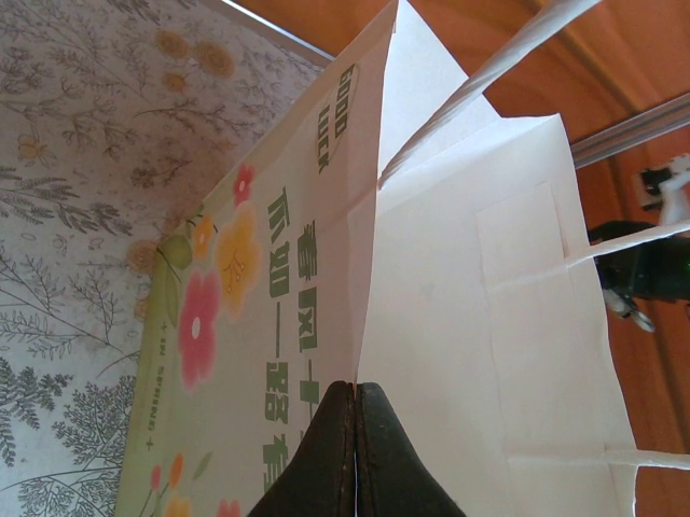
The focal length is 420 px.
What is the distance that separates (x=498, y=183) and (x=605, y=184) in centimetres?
67.9

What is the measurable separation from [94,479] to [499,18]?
0.608m

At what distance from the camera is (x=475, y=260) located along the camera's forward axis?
19.3 cm

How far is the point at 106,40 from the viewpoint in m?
0.341

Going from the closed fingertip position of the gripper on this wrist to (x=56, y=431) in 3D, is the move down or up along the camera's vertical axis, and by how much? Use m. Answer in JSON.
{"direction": "down", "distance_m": 0.074}

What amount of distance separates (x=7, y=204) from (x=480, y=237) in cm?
29.4

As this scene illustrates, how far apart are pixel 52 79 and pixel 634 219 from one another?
0.796 m

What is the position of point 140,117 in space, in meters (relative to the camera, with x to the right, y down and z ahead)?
(-0.168, -0.115, 0.342)

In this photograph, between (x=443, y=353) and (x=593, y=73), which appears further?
(x=593, y=73)

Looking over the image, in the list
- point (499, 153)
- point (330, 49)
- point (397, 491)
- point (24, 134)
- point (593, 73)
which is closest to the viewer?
point (397, 491)

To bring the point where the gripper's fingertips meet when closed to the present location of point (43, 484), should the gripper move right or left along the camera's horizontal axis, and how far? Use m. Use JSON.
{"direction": "left", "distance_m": 0.180}

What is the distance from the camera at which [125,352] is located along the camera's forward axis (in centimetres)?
29.1

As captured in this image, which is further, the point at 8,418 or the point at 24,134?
the point at 24,134

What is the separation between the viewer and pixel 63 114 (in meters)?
0.305

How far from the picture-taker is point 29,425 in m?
0.249

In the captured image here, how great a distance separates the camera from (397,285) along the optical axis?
18.5 centimetres

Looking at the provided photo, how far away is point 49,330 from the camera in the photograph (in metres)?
0.267

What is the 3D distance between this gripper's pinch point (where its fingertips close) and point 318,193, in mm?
51

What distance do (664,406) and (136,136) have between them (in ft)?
2.515

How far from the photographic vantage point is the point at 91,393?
272 millimetres

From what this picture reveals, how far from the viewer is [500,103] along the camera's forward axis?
0.663 metres

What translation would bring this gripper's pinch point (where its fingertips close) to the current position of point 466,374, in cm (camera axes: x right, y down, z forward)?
(5.1, 1.8, 8.7)

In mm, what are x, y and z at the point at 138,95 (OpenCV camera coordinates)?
(-172, -135, 346)

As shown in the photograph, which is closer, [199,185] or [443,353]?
[443,353]

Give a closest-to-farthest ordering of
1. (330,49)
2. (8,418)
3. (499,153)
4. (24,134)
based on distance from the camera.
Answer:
1. (499,153)
2. (8,418)
3. (24,134)
4. (330,49)

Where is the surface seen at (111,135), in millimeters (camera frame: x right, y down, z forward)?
(-182, -95, 324)

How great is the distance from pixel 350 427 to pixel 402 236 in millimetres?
124
